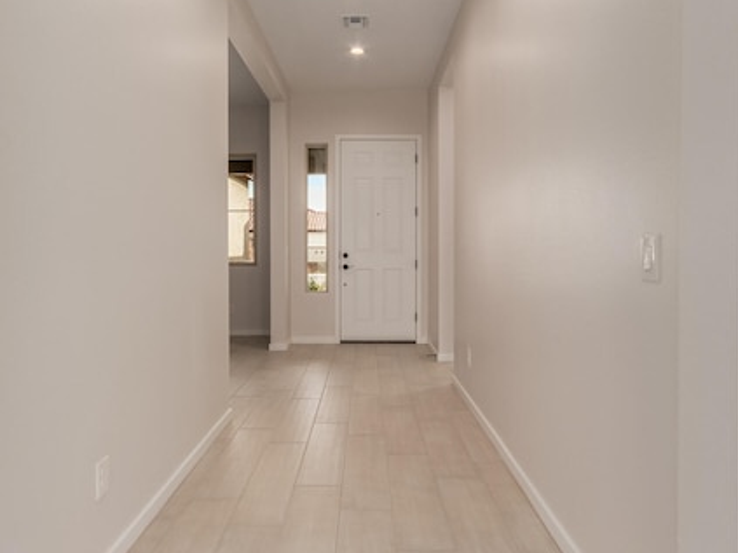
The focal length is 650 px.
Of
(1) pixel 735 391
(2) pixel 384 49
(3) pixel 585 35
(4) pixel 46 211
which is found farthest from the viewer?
(2) pixel 384 49

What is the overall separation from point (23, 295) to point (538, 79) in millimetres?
2016

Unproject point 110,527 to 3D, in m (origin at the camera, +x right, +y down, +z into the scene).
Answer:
(-0.84, 0.81, 2.14)

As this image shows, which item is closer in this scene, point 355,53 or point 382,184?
point 355,53

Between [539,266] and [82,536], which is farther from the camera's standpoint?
[539,266]

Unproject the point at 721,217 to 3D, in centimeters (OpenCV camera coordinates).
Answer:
(60, -10, 112)

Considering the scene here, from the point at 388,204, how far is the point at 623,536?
5.67 m

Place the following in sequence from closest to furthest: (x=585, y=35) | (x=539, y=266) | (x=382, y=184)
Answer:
1. (x=585, y=35)
2. (x=539, y=266)
3. (x=382, y=184)

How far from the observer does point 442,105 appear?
236 inches

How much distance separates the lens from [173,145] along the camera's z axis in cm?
282

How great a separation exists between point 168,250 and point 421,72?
429 cm

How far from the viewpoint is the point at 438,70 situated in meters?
6.04

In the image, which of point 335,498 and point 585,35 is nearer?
point 585,35

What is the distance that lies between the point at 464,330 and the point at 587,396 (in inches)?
100

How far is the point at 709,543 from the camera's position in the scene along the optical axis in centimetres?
119

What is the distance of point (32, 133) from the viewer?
1600 mm

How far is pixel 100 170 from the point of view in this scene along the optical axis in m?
2.04

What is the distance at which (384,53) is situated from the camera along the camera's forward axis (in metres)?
5.74

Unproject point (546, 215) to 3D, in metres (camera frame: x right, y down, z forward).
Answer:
(0.68, -0.23, 2.49)

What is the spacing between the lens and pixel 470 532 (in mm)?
2454

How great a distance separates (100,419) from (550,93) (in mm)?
1940

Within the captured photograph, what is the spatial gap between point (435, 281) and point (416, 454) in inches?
125

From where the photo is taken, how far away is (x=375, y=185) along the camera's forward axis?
7.19 m
